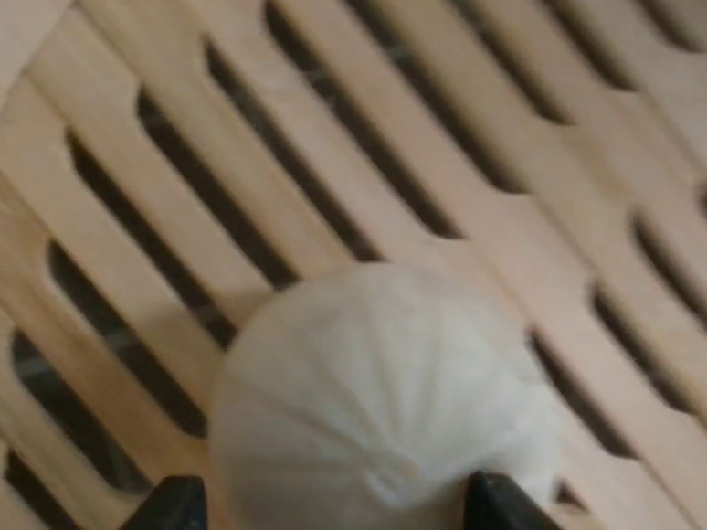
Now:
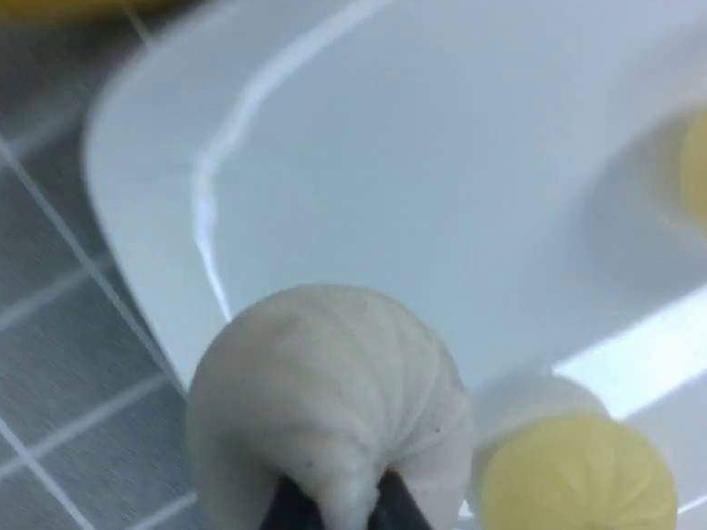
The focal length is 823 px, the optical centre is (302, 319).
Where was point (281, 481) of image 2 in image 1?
on the gripper
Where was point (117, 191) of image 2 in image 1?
out of view
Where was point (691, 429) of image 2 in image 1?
out of view
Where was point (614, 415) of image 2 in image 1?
out of view
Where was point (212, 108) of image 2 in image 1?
out of view
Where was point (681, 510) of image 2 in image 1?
out of view
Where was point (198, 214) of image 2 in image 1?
out of view
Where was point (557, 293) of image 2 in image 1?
out of view
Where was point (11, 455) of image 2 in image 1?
out of view
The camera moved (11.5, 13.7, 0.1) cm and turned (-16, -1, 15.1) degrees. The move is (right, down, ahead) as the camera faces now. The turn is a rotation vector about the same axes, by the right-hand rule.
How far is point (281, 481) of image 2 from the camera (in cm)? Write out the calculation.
In image 1: it moves with the camera, so can't triangulate
Estimated depth ≈ 11.1 cm
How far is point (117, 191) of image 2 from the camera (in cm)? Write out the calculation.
In image 1: out of view, so can't triangulate
Estimated depth ≈ 20.4 cm
